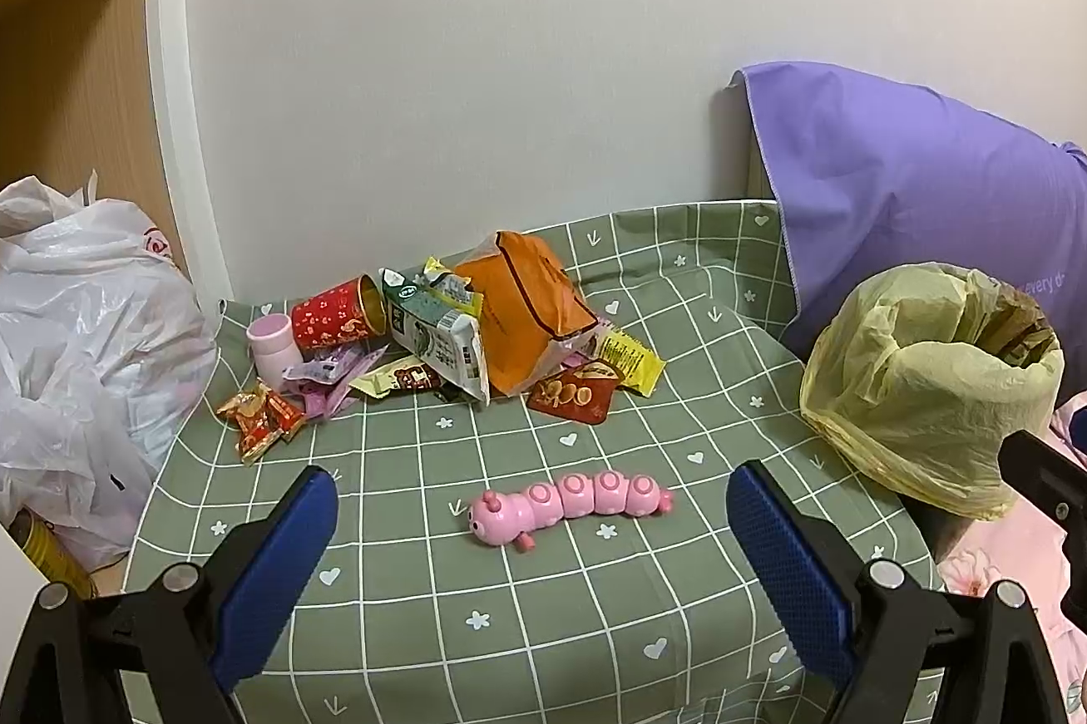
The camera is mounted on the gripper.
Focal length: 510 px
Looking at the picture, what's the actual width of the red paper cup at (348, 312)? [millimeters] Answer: 53 mm.
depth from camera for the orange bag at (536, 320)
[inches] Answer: 17.1 in.
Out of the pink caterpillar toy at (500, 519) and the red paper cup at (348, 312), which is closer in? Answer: The pink caterpillar toy.
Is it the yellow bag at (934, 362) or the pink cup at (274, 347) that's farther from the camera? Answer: The pink cup.
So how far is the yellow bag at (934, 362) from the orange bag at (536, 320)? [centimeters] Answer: 32.5 cm.
